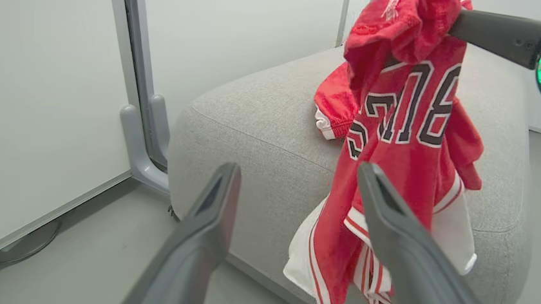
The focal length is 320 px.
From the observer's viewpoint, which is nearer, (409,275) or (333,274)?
(409,275)

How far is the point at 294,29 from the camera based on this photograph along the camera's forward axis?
3.891 ft

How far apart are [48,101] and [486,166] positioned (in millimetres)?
716

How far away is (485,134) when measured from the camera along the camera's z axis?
1.477 feet

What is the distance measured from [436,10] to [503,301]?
1.089 ft

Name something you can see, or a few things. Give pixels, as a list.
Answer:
- red jersey (405, 185)

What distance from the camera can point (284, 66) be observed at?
0.693 m

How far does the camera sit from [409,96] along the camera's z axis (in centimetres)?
19.5

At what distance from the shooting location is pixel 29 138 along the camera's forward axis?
0.587 meters

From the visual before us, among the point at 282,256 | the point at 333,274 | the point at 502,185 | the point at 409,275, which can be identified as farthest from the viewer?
the point at 282,256

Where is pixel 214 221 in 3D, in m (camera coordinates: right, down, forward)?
(-0.014, 0.018, 0.083)

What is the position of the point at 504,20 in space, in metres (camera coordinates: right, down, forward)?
(0.131, -0.074, 0.160)

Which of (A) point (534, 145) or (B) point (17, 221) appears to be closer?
(B) point (17, 221)

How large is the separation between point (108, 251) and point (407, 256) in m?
0.749

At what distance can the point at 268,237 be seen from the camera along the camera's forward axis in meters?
0.464

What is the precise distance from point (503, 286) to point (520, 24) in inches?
11.51

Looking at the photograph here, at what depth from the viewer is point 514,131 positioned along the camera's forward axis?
1.598 ft

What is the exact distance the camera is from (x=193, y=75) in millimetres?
860
